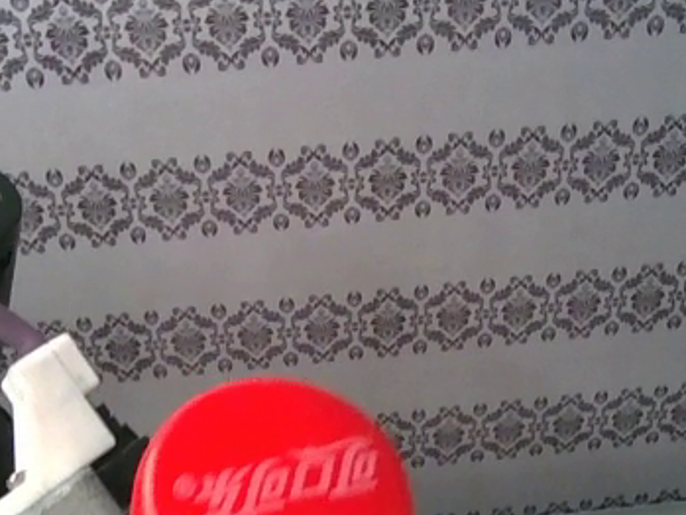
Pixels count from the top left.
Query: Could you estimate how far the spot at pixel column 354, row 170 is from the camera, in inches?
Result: 25.0 inches.
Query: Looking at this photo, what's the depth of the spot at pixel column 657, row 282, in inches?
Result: 28.6 inches.
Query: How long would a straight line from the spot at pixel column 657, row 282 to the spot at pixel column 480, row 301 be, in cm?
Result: 16.2 centimeters.
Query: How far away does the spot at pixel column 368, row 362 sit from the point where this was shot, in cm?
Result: 71.4 centimeters.
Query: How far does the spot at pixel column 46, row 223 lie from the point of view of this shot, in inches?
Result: 24.1 inches.
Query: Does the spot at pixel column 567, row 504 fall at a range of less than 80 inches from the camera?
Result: Yep.
